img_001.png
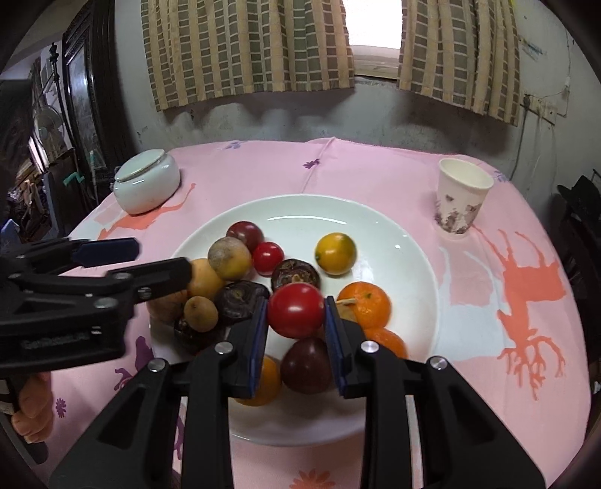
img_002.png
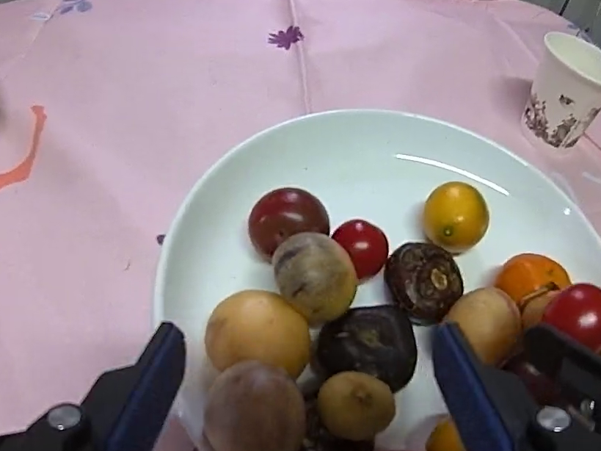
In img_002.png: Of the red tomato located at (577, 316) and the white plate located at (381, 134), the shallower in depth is the red tomato.
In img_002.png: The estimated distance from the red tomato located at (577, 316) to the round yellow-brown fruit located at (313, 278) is 10.4 cm.
